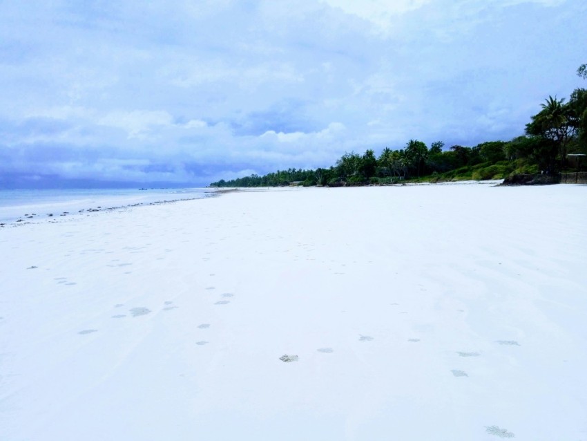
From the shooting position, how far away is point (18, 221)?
16.4 meters

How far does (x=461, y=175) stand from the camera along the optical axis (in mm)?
62719

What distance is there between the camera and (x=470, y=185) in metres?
40.2

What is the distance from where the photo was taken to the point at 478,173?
55125 millimetres

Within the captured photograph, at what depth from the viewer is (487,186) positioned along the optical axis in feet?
115

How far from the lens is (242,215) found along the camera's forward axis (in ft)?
49.1

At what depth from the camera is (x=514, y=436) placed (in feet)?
6.02

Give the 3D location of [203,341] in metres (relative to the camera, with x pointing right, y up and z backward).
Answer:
(-0.75, -1.00, -3.02)

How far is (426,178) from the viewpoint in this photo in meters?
72.5

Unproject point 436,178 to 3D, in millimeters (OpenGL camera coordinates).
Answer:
(25922, 7558, -66062)

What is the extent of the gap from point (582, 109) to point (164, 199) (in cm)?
4328

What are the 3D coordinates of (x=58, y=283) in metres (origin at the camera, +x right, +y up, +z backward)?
(-3.20, -0.85, -4.98)

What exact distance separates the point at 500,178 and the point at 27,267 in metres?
53.7

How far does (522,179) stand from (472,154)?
176 ft

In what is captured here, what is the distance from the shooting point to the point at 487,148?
71375mm
